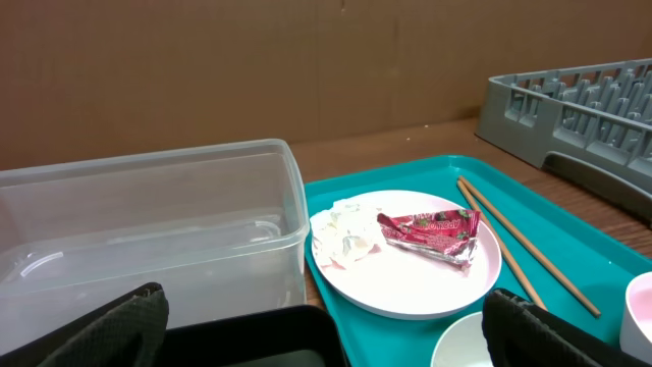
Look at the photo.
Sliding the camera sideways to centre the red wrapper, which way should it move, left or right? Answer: right
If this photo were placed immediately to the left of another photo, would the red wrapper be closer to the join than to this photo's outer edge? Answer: yes
